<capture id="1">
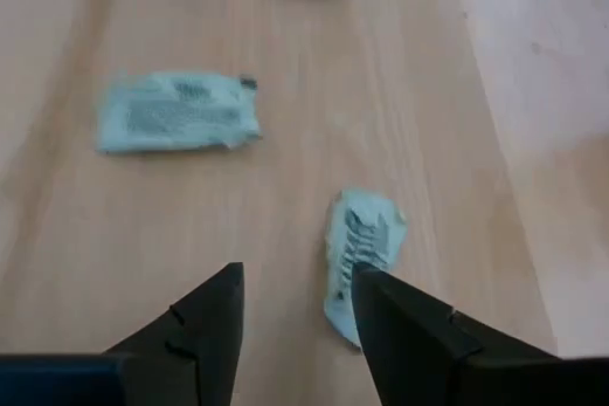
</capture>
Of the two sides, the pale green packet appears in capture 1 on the left.
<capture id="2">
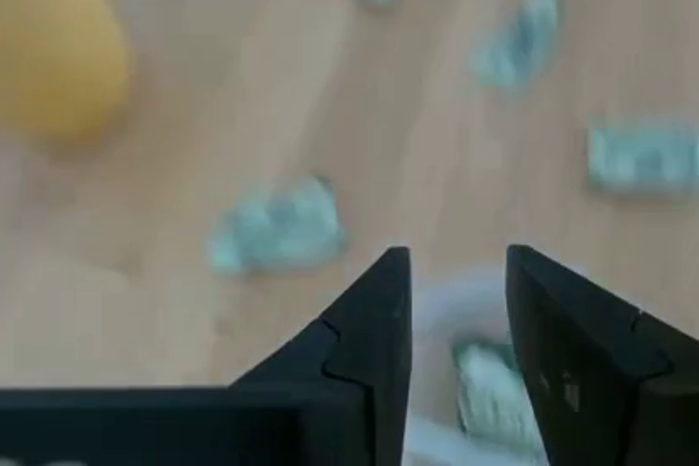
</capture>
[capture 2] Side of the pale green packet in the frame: right.
